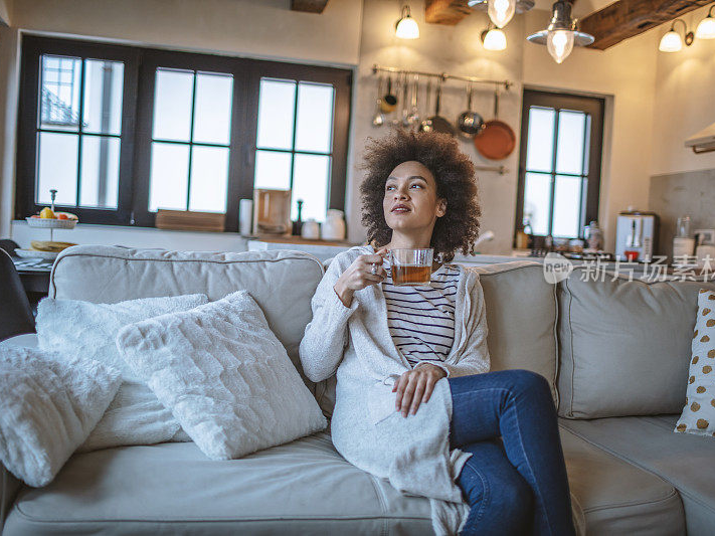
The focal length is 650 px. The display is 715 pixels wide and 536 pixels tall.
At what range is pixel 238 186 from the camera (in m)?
4.48

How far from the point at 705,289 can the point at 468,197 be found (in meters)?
0.88

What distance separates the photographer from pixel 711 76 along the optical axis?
14.3 ft

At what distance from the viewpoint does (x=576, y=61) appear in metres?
4.84

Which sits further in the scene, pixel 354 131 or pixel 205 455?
pixel 354 131

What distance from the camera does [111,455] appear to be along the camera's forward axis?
142 cm

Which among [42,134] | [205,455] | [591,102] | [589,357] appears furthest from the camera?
[591,102]

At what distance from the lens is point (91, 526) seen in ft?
3.92

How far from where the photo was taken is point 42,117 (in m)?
4.22

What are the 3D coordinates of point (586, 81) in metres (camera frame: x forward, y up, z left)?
(4.87, 1.41, -1.73)

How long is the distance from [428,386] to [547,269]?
2.71 feet

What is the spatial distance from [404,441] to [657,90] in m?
4.50

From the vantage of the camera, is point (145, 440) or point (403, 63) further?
point (403, 63)

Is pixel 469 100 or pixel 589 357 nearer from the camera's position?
pixel 589 357

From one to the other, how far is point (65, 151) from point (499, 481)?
3.84 metres

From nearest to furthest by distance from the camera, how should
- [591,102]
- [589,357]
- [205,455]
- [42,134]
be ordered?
1. [205,455]
2. [589,357]
3. [42,134]
4. [591,102]

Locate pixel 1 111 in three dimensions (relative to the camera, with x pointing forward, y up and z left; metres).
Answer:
(4.05, 0.98, 2.22)

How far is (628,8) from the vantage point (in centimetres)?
410

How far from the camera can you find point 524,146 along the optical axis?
4.95m

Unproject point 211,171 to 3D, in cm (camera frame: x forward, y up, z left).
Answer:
(446, 66, 100)

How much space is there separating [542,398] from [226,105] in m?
3.60

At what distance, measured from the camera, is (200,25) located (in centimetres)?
428

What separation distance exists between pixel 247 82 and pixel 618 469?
3.62 metres
